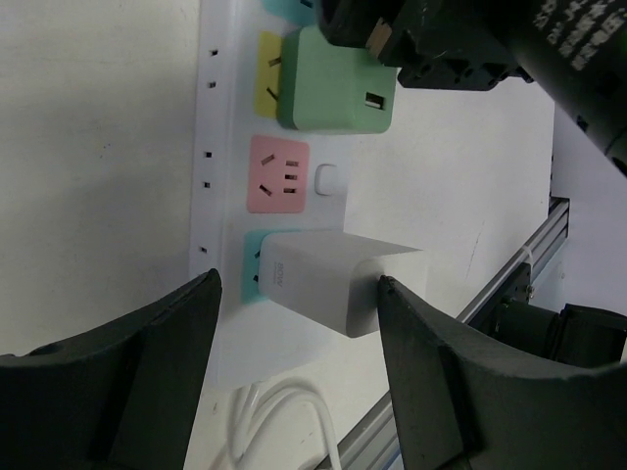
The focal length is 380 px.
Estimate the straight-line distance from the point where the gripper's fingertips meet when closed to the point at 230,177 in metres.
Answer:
0.051

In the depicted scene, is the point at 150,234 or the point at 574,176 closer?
the point at 150,234

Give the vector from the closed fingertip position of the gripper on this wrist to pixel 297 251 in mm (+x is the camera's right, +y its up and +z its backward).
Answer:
(0, 12, -7)

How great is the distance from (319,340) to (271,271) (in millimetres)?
66

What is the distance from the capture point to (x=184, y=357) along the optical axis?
0.110 meters

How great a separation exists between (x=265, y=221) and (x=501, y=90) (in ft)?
1.081

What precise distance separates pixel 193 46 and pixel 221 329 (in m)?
0.125

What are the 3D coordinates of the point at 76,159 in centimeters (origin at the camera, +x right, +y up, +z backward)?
(-8.9, 3.0, -14.4)

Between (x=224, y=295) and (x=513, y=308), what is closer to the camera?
(x=224, y=295)

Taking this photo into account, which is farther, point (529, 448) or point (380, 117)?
point (380, 117)

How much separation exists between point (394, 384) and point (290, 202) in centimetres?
9.4

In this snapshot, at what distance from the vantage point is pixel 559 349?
39.6 cm

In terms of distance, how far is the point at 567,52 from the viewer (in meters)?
0.078

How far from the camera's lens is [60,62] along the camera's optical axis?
135 mm

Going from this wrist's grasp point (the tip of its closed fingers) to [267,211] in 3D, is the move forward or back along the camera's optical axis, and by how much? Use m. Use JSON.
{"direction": "forward", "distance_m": 0.023}

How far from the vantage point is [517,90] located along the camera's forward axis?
41.1cm

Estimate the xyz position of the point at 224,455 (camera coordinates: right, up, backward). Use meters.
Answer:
(-0.051, -0.127, -0.221)

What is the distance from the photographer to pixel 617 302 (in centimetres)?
64.0

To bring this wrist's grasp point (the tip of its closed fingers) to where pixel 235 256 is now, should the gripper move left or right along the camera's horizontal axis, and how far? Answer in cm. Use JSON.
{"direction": "left", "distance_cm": 2.7}

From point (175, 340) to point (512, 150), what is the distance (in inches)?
17.36

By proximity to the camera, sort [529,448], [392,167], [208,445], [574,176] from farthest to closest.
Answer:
[574,176], [392,167], [208,445], [529,448]

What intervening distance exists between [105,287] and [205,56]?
0.106 metres

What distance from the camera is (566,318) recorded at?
40.4 cm

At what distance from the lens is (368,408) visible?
0.321 meters

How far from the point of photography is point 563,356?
1.272 ft

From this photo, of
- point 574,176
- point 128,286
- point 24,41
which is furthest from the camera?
point 574,176

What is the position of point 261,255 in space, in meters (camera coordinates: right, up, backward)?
(-0.023, -0.008, -0.172)
